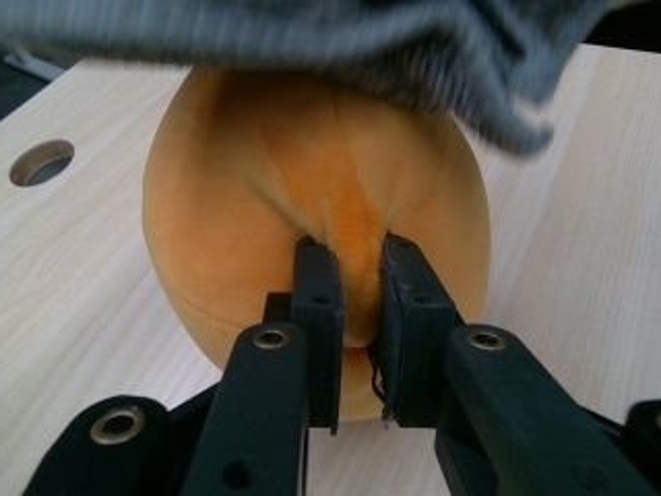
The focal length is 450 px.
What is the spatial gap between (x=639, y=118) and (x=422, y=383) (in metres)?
0.277

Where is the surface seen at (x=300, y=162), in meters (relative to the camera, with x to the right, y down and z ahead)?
(-0.006, -0.018, 0.095)

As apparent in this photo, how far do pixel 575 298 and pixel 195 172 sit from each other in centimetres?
18.7

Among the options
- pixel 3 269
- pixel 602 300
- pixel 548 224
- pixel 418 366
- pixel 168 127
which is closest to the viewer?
pixel 418 366

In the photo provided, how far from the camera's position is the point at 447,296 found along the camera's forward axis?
0.259ft

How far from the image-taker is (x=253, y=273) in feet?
0.321

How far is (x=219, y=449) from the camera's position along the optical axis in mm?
50

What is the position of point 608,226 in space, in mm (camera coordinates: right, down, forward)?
(141, -11, 232)

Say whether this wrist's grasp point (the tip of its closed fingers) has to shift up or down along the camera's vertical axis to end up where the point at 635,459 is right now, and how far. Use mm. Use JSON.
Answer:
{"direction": "down", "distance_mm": 20}

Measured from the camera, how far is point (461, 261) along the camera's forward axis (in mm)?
124

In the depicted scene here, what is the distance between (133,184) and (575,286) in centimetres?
26.7

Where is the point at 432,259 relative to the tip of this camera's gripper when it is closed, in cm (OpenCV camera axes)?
(2.0, -0.5, 0.1)

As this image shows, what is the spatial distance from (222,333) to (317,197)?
4.0 cm

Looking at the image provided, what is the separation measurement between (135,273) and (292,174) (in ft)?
0.620

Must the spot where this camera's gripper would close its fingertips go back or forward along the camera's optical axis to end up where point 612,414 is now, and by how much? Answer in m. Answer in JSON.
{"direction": "forward", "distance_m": 0.066}

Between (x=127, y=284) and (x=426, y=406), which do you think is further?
(x=127, y=284)

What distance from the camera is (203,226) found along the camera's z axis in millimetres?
97

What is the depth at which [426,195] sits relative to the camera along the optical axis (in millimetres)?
109

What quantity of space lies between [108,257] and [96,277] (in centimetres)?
1.5

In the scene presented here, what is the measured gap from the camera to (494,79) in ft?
0.288

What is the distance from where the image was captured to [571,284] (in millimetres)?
216

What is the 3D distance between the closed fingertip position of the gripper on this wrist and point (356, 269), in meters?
0.020

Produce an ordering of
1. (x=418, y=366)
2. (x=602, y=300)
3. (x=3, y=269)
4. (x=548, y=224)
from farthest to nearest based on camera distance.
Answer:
(x=3, y=269) → (x=548, y=224) → (x=602, y=300) → (x=418, y=366)

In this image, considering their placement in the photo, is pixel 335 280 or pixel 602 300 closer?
pixel 335 280

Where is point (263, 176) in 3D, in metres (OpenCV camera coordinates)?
(-0.014, -0.015, 0.095)

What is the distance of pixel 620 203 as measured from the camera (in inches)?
9.42
